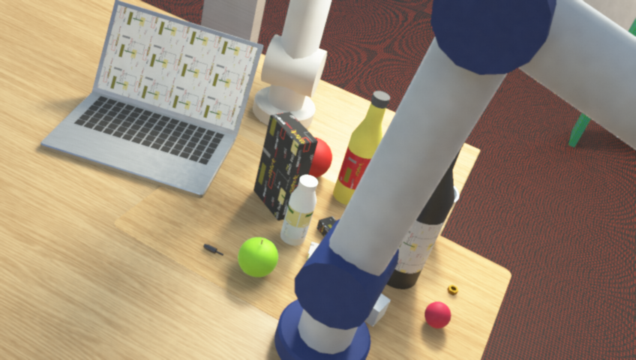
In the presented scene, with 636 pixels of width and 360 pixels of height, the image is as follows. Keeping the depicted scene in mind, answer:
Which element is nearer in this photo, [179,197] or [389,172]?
[389,172]

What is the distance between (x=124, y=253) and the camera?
1.039 meters

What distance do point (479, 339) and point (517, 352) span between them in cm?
123.8

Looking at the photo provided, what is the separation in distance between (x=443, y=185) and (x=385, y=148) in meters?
0.288

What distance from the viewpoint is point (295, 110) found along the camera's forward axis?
1.418 meters

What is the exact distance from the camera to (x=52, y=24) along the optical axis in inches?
60.46

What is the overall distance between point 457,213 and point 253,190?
165.6cm

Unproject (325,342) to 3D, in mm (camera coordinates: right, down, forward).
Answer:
(10, 226, 918)

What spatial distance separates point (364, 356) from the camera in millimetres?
946

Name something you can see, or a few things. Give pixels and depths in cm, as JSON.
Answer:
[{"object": "bottle", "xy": [361, 148], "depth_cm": 118.6}, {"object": "laptop", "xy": [161, 101], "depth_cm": 133.6}]

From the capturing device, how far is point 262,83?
1548 millimetres

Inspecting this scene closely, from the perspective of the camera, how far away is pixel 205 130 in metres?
1.323

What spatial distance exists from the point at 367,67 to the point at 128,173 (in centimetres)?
254.4

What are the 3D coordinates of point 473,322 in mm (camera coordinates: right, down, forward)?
(259, 238, 1098)

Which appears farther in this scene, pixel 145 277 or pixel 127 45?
pixel 127 45

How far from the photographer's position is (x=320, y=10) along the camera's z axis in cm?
129.1

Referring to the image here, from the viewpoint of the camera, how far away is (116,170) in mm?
1178

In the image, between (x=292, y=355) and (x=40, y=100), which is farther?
(x=40, y=100)
